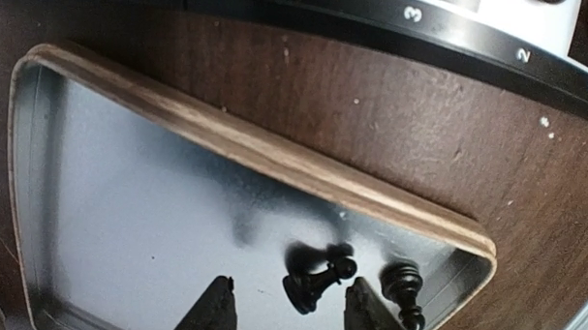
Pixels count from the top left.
Q1. displacement to the silver tray at (113, 201), fingertip origin, gripper axes
(in millimeters) Roughly is fine.
A1. 62 millimeters to the left, 20 millimeters up, 18 millimeters forward

Q2. Find: distance between gripper tips and the toppled black pawn at (312, 284). (in millimeters) Roughly is fine.
A2. 9 millimeters

